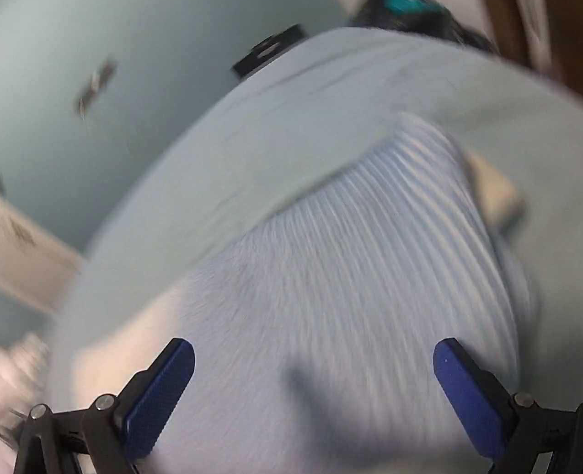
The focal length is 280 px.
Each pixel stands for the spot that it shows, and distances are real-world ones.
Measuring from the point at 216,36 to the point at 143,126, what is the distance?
69.5 cm

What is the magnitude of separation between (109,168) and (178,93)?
648mm

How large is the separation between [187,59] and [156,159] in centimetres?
66.9

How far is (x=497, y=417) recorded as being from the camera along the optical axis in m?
0.055

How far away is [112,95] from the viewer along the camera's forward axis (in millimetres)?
1273

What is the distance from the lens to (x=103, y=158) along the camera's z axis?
1465 mm

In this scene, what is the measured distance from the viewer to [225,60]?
1.429 m

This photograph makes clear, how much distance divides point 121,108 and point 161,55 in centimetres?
38.9

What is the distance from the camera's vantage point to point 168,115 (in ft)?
4.935

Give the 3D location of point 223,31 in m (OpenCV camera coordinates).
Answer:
(-0.425, -1.226, 1.309)

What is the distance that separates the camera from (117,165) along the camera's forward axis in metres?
1.543

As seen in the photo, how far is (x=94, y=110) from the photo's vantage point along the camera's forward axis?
126.6 centimetres

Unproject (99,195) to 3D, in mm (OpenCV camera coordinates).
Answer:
(-1317, -316, 1585)

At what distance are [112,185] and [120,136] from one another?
342 millimetres

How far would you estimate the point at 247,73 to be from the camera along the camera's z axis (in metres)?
1.529

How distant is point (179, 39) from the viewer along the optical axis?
124.5cm

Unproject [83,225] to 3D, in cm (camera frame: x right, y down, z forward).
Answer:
(-151.6, -12.5, 163.8)
